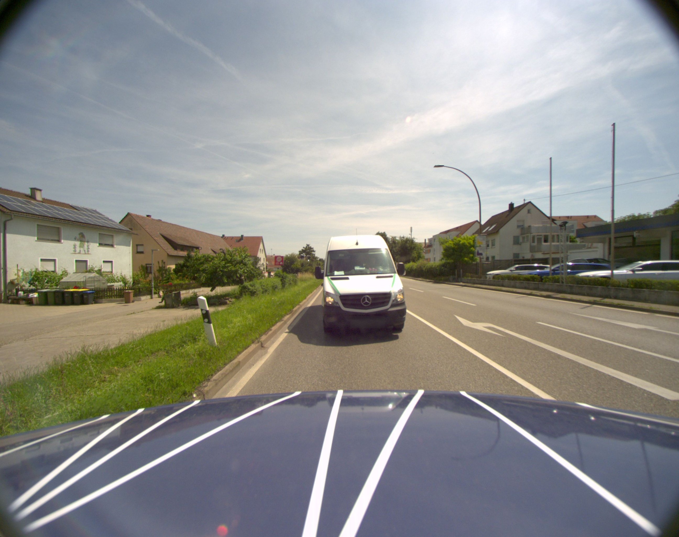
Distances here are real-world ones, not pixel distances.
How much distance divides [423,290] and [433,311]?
8734 millimetres

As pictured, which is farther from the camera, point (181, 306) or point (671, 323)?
point (181, 306)

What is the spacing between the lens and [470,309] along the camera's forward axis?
909 centimetres

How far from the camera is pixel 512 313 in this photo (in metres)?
8.15

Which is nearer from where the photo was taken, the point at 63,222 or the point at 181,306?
the point at 181,306

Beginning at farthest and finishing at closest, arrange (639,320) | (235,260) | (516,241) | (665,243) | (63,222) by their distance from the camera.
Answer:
(516,241), (63,222), (665,243), (235,260), (639,320)

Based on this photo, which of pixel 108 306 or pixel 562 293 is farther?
pixel 108 306

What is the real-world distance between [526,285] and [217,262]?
18599 millimetres

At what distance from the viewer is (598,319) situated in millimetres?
7114

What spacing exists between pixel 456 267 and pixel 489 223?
97.7 feet

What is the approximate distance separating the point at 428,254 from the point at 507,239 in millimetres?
39585

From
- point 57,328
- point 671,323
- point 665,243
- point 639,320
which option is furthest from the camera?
point 665,243

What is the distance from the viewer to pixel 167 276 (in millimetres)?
33578

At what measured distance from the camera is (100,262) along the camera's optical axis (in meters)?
24.2

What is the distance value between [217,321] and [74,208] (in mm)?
30831

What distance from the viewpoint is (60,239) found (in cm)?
2087

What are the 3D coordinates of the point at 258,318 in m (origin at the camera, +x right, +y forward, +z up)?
(-2.47, 7.15, -1.42)

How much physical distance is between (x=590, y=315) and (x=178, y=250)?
43.2 m

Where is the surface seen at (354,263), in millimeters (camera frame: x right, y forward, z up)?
(426, 7347, 236)

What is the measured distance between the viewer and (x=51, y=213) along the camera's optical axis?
20.7 meters

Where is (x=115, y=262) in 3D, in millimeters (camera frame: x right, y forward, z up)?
(-24396, 25812, 970)

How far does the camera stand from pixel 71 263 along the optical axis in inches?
852

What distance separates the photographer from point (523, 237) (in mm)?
38398
